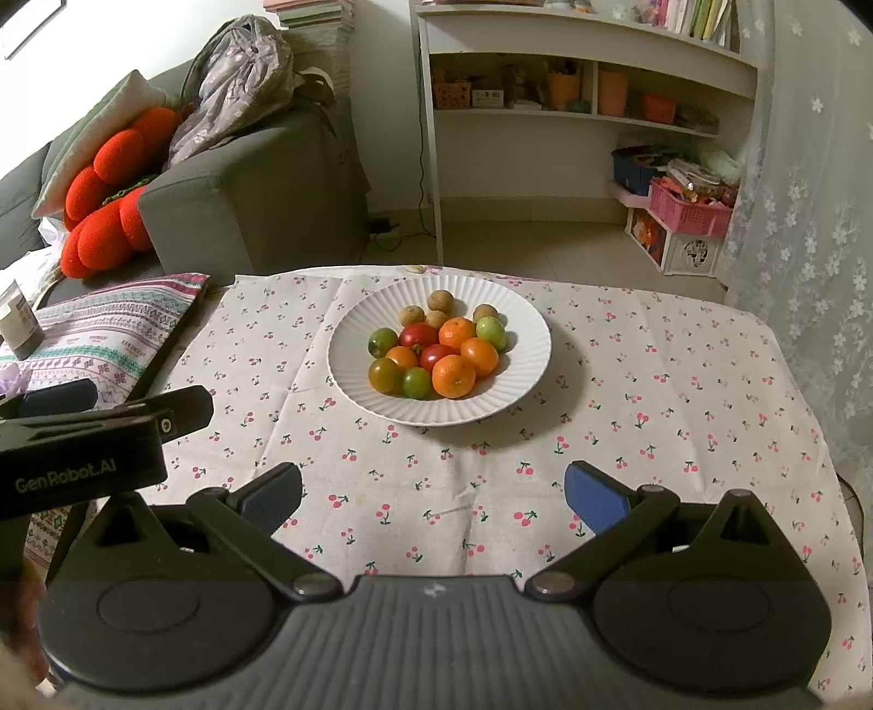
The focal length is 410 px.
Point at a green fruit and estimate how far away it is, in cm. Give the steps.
Position in the image: (489, 329)
Endpoints: (478, 321), (506, 341)
Apparent size = √((506 − 478)² + (341 − 321)²) = 34 px
Real size ≈ 3.2 cm
Depth = focal length × real size / apparent size = 410 × 3.2 / 34 = 38.6 cm
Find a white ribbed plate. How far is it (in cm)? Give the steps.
Position in the image: (522, 366)
Endpoints: (328, 350), (550, 350)
Apparent size = 550 − 328 = 222 px
Real size ≈ 20.9 cm
Depth = focal length × real size / apparent size = 410 × 20.9 / 222 = 38.6 cm
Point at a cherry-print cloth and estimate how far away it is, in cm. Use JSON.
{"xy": [677, 392], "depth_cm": 35.9}
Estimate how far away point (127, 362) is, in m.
0.397
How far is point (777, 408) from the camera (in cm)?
32.2
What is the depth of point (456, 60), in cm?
96.4
